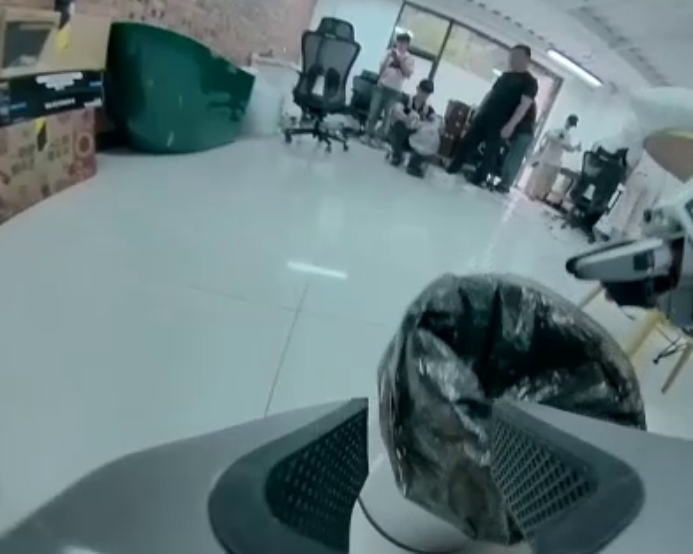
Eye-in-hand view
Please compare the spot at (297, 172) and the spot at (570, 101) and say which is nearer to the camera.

The spot at (297, 172), I think.

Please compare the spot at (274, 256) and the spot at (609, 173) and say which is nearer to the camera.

The spot at (274, 256), I think.

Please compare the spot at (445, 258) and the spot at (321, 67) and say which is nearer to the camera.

The spot at (445, 258), I think.

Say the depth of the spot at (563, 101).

Roughly 3.34 metres from the viewpoint.

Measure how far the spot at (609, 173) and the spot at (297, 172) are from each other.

roughly 3.31 metres

